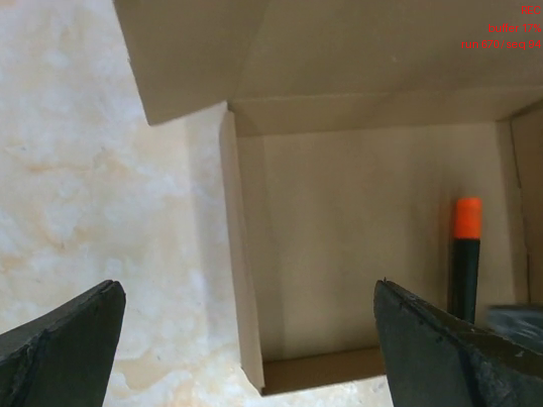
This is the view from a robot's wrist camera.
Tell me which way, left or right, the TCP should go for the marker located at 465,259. right
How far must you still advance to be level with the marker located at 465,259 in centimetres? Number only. 12.8
